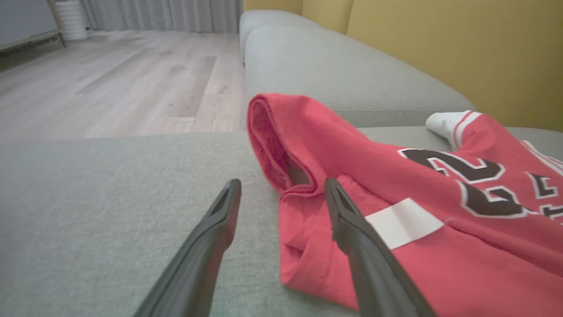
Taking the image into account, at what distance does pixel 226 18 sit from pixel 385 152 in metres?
3.54

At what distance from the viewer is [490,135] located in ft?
0.67

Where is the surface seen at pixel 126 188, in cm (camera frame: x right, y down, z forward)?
(-12.8, 1.7, 17.6)

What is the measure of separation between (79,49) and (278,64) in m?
2.48

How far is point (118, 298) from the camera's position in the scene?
0.365ft

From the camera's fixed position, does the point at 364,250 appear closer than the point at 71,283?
Yes

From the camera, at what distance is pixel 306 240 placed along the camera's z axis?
0.423ft

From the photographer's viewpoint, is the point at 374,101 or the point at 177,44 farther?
the point at 177,44

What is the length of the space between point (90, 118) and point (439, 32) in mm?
1468

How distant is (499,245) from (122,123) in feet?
4.03

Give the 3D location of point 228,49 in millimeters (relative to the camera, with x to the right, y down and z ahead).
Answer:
(-539, -1209, 2179)

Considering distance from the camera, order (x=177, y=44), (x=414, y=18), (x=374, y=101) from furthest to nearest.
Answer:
(x=177, y=44) → (x=414, y=18) → (x=374, y=101)

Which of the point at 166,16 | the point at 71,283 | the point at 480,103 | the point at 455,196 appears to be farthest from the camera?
the point at 166,16

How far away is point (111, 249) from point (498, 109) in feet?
2.60

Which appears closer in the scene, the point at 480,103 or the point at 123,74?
the point at 480,103

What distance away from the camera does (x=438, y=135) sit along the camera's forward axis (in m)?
0.29

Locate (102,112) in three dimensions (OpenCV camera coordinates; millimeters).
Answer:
(-883, -273, 1033)

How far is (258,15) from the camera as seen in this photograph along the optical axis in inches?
65.19

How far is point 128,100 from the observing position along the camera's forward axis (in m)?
1.15

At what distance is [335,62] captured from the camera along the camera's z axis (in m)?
0.59

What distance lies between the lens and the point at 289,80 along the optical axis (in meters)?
0.50

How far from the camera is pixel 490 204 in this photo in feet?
0.46

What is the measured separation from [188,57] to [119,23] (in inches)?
73.07
